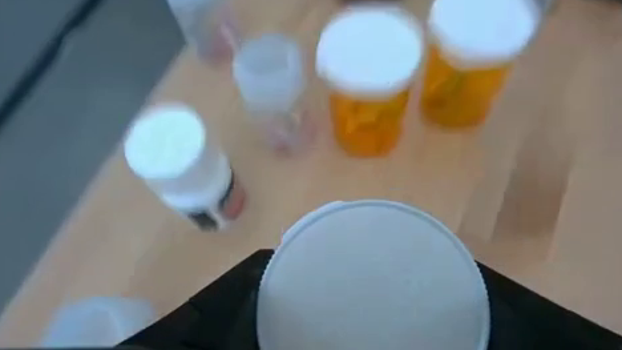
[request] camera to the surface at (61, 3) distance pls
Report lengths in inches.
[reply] 61.8 in.
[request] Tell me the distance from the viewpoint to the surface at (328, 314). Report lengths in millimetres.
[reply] 82 mm.
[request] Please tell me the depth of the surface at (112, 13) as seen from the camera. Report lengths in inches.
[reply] 60.7 in.
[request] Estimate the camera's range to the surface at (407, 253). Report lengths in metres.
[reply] 0.085 m.
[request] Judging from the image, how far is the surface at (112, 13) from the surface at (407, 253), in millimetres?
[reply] 1716 mm.
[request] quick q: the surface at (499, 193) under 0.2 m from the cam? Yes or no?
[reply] No.
